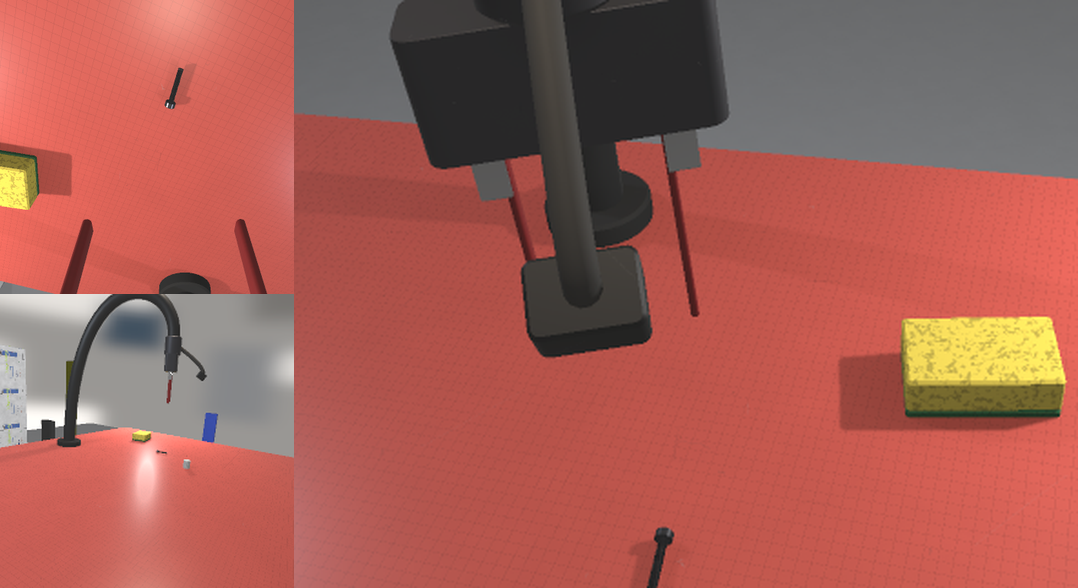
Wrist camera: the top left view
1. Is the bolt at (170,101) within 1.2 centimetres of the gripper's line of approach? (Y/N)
N
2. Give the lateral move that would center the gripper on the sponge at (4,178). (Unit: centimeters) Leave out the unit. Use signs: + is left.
18.7
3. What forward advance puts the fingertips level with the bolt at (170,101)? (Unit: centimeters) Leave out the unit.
18.9
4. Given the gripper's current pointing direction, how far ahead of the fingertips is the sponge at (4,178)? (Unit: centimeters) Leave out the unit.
16.9
